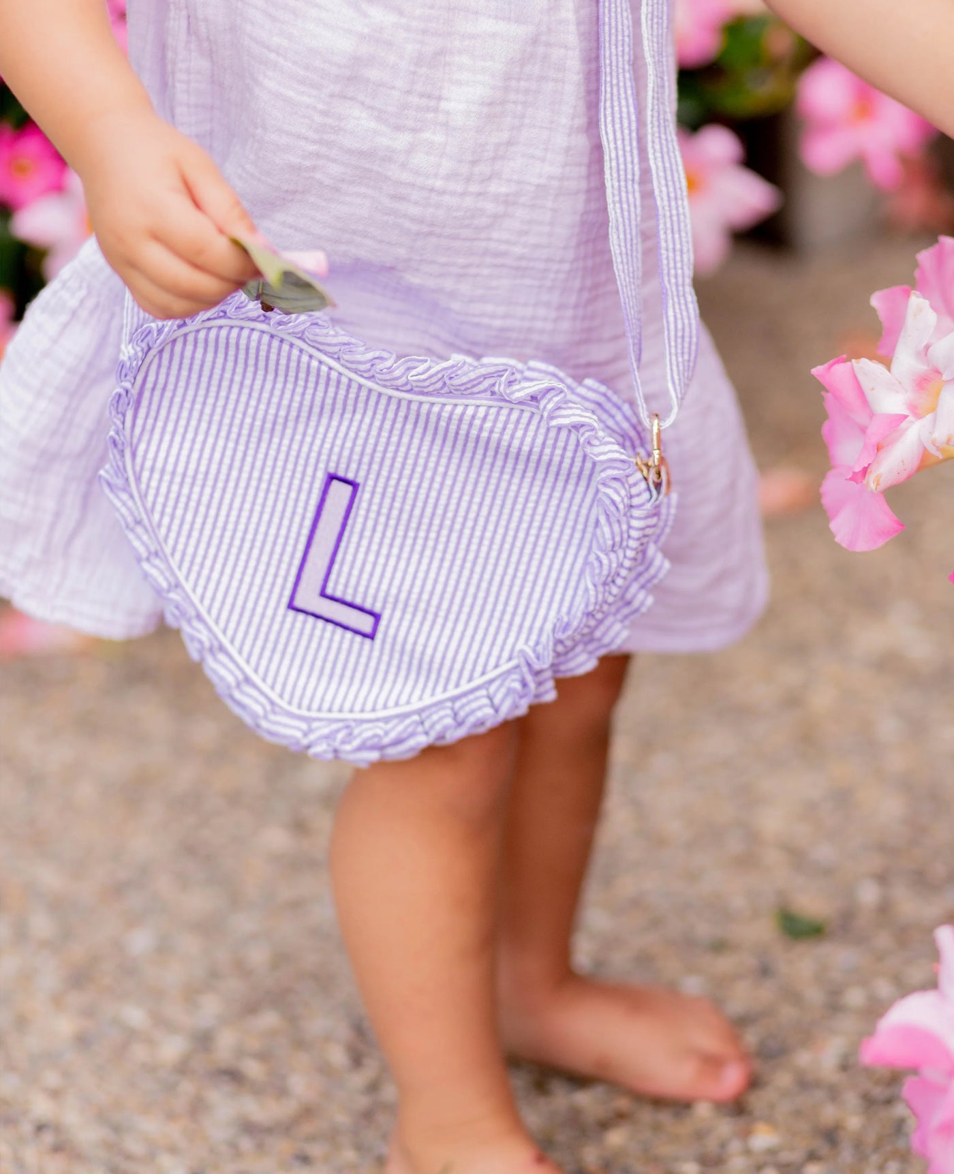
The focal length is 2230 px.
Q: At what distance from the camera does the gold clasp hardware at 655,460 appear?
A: It's roughly 0.952 meters from the lens.
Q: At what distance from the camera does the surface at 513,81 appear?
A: It's roughly 0.954 meters from the lens.
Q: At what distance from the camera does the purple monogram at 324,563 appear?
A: It's roughly 0.975 meters from the lens.
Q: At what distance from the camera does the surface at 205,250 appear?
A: It's roughly 0.842 meters from the lens.
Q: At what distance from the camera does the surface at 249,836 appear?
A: It's roughly 1.445 meters from the lens.
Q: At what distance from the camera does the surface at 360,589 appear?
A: It's roughly 0.976 meters from the lens.
